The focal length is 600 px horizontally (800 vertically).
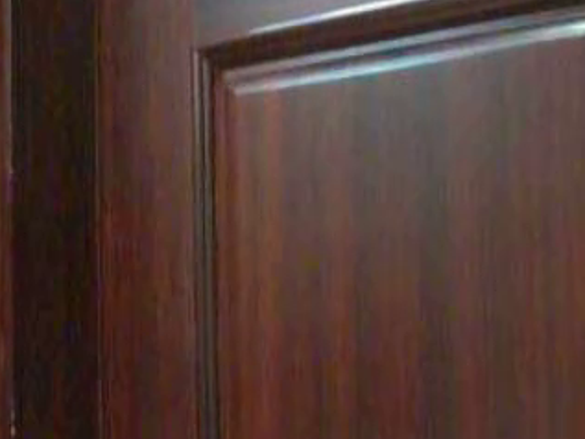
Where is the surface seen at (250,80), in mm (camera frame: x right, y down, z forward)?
(-38, -101, 619)

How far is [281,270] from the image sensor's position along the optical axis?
0.58 m

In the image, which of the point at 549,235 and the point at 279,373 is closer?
the point at 549,235

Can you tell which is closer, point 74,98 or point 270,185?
point 270,185

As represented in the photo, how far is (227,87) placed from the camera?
2.061ft

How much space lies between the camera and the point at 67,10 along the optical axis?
66.8 centimetres

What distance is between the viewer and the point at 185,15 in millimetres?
654

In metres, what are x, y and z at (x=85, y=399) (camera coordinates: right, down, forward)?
(-0.201, 0.136, 0.637)

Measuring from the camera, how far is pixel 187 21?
652mm

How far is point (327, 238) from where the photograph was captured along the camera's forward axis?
565 mm

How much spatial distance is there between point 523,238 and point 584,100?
99mm

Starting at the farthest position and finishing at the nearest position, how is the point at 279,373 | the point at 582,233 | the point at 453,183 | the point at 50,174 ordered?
the point at 50,174 > the point at 279,373 > the point at 453,183 > the point at 582,233

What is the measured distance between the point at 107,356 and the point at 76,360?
31mm

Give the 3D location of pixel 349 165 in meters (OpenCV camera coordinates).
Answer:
(0.054, -0.037, 0.561)

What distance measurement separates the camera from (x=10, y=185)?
1.948 feet

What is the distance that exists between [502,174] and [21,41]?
445 millimetres

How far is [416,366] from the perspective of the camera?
1.688 ft

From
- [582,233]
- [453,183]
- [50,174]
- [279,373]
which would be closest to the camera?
[582,233]

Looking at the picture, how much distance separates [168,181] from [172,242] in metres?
0.05

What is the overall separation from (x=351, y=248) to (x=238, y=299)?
0.12 meters

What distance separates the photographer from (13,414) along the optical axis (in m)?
0.57

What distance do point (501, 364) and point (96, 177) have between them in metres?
0.44

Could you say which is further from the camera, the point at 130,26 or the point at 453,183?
the point at 130,26
